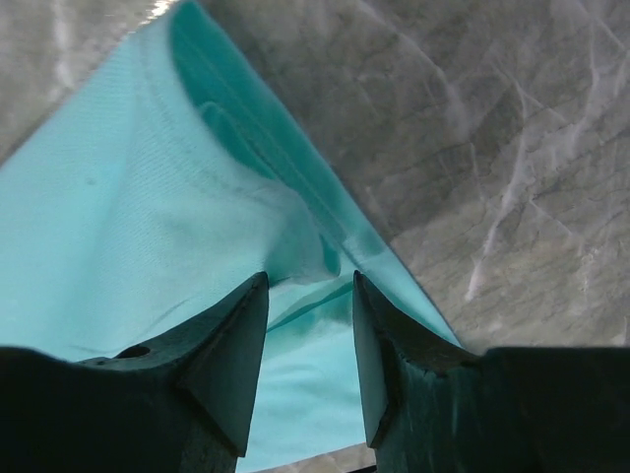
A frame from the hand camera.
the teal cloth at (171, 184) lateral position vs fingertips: left 4.6 cm
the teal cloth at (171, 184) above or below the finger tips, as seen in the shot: above
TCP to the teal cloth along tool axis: 1.5 cm
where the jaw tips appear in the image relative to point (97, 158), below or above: below
